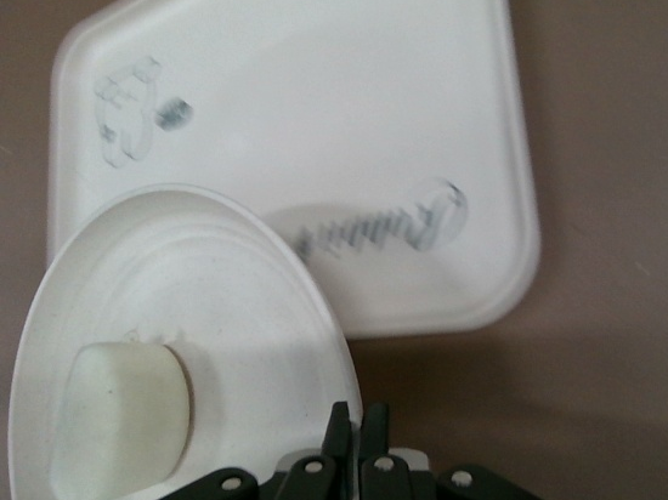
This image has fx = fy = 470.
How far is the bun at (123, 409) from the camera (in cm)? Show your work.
Real size ≈ 6.0 cm
Edge pixels: (114, 498), (131, 343)
Size in the image = √((131 - 114)² + (498 - 343)²) = 156 px
Distance = focal length × real size / size in the image = 470 × 6.0 / 156 = 18.1 cm
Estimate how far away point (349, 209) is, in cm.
22.0
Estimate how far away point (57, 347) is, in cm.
23.4
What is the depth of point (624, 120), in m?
0.175
